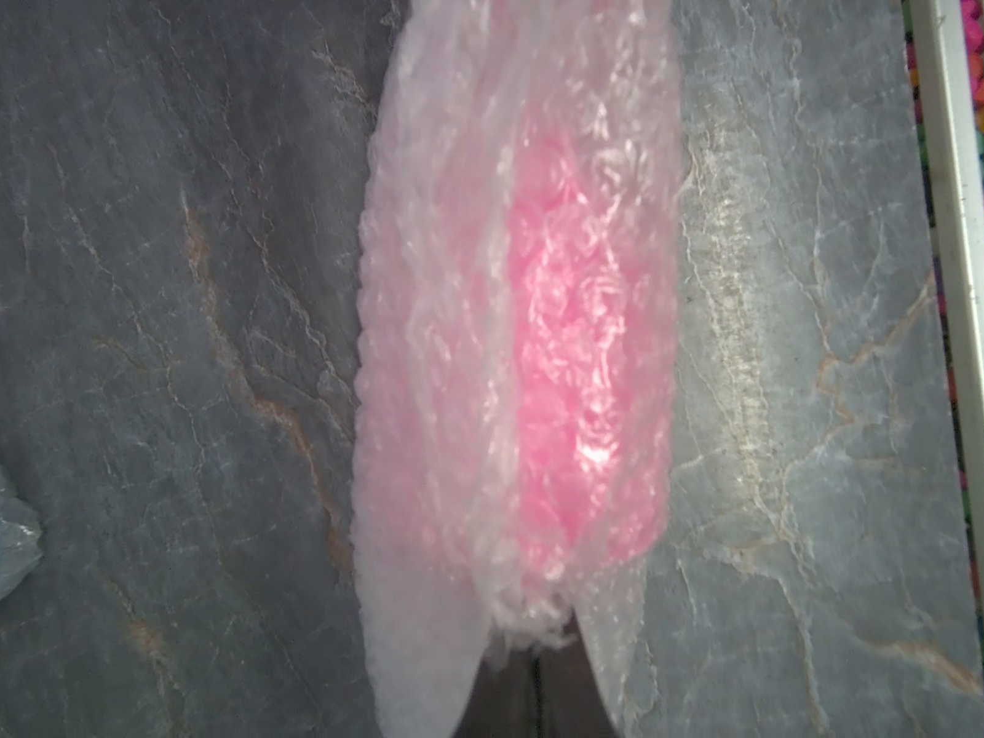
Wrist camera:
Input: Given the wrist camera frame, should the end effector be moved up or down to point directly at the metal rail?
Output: up
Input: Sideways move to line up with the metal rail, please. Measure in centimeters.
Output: right by 17.2
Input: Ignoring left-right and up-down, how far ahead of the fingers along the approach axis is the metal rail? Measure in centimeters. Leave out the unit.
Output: 7.5
